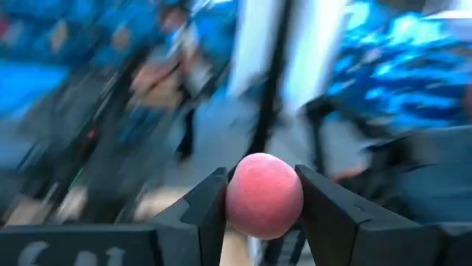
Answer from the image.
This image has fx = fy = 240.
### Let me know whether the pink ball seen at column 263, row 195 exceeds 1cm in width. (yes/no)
Yes.

